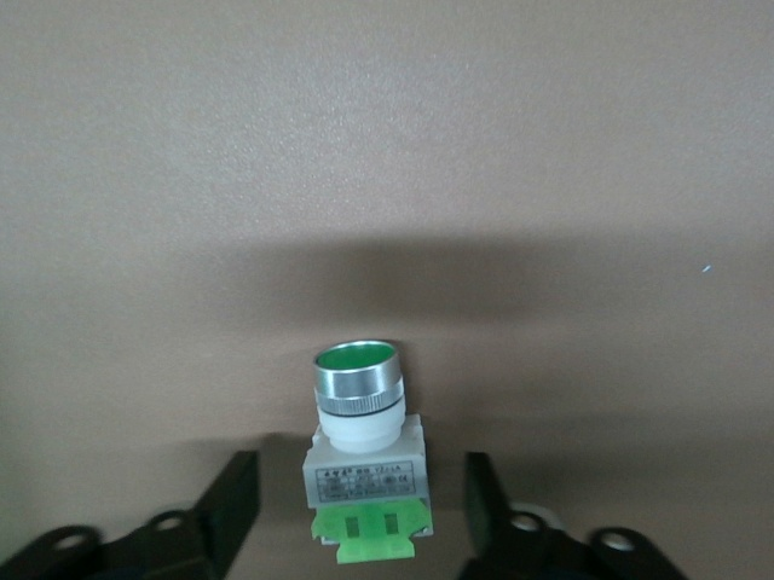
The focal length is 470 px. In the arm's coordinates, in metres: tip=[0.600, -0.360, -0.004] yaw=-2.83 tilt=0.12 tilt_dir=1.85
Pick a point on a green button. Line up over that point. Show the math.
Green button: at (360, 453)
Going straight down, the gripper lands at: (361, 472)
Gap right in the picture ~ 0.002 m
Gap up in the picture ~ 0.019 m
Picture right, in the arm's axes = (cos(yaw), sin(yaw)) = (cos(-2.83), sin(-2.83)) = (-0.952, -0.307)
Picture up, in the arm's axes = (-sin(yaw), cos(yaw)) = (0.307, -0.952)
Move = gap right * picture right + gap up * picture up = 0.002 * (-0.952, -0.307) + 0.019 * (0.307, -0.952) = (0.004, -0.019) m
New position = tip + move = (0.600, -0.360) + (0.004, -0.019) = (0.604, -0.379) m
Distance to move = sqrt(0.004**2 + (-0.019)**2) = 0.019 m
Lined up before the move (within 0.02 m)? 0.019 < 0.02, so yes
